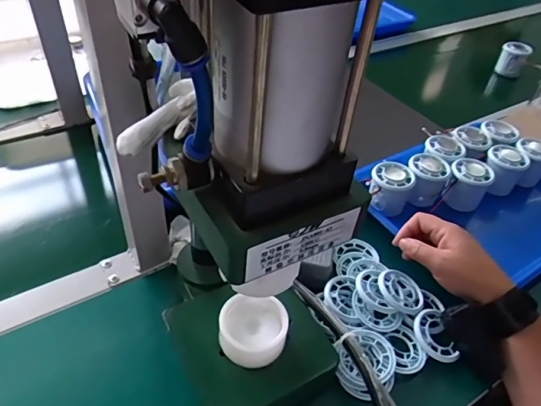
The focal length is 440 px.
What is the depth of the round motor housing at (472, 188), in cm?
63.6
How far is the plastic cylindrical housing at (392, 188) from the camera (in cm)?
60.9
